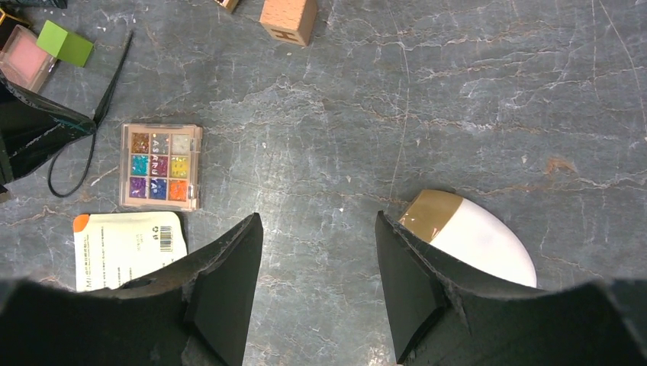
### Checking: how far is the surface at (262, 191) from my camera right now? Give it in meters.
0.266

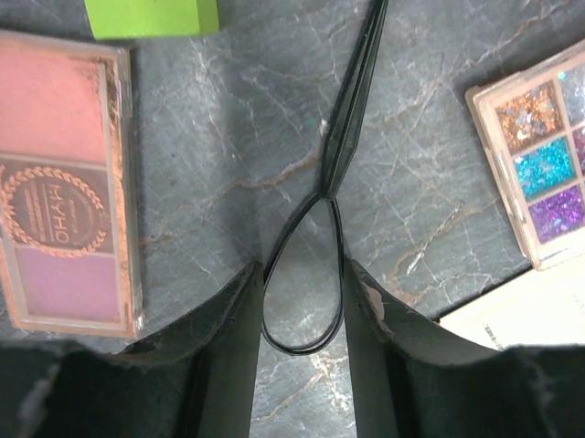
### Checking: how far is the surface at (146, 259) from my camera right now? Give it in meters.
0.150

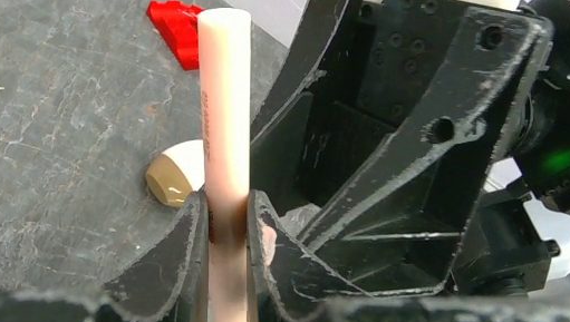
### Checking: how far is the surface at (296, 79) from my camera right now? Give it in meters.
0.187

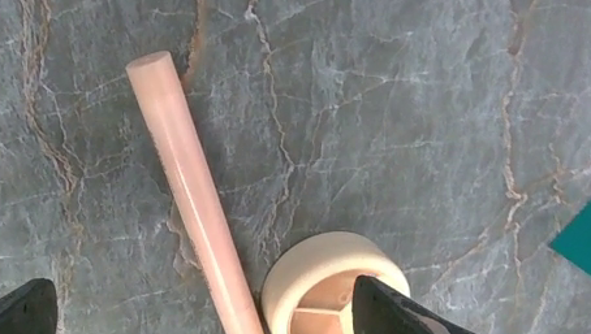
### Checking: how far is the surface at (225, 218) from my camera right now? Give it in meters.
0.175

